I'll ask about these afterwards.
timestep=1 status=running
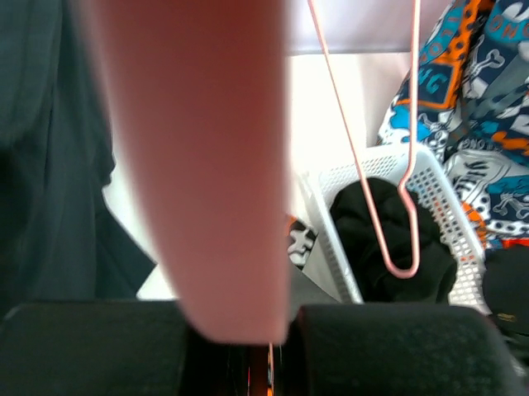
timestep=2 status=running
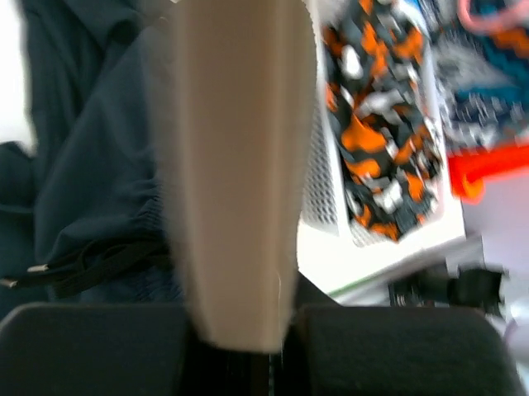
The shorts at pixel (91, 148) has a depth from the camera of 29.4cm.
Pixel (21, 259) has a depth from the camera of 26.6cm.
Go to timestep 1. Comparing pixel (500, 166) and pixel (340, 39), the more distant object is pixel (340, 39).
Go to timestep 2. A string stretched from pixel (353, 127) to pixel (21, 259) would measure 33.3cm.
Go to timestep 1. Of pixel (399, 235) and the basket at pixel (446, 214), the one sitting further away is the basket at pixel (446, 214).
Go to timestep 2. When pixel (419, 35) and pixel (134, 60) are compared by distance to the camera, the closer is pixel (134, 60).
